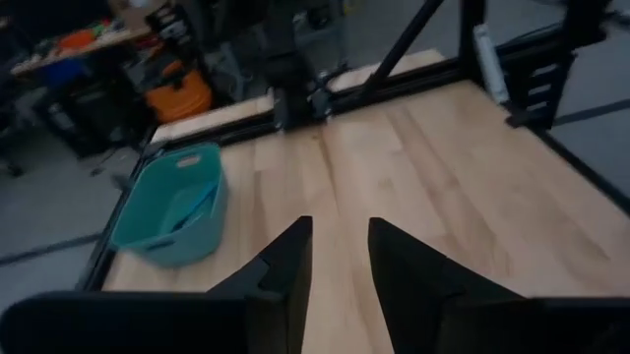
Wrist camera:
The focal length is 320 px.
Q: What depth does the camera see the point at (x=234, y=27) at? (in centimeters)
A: Around 35.6 centimeters.
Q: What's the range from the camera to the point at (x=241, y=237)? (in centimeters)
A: Around 49.7 centimeters.
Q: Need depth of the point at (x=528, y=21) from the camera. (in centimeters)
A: Around 240.6 centimeters.
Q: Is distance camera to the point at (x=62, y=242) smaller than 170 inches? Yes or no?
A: Yes.
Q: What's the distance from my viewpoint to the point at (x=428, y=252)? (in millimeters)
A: Around 78 millimeters.
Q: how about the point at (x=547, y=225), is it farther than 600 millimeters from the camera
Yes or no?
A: No.
